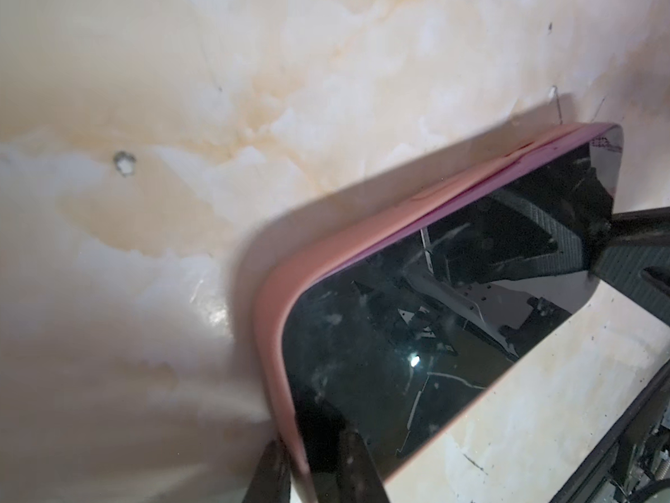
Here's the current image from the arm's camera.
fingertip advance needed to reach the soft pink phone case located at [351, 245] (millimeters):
14
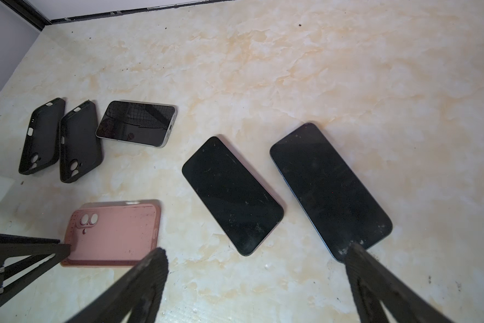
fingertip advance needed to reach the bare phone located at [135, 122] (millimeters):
246
